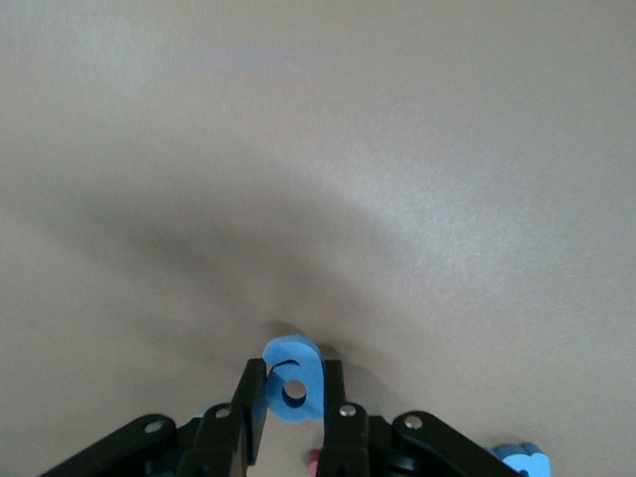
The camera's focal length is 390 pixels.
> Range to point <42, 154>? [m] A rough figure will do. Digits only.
0.17
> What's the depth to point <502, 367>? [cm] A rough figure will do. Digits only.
16
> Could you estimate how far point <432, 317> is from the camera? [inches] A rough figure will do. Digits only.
6
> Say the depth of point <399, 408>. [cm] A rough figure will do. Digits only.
17
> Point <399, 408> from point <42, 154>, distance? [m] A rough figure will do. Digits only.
0.19
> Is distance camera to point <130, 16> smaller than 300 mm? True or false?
true
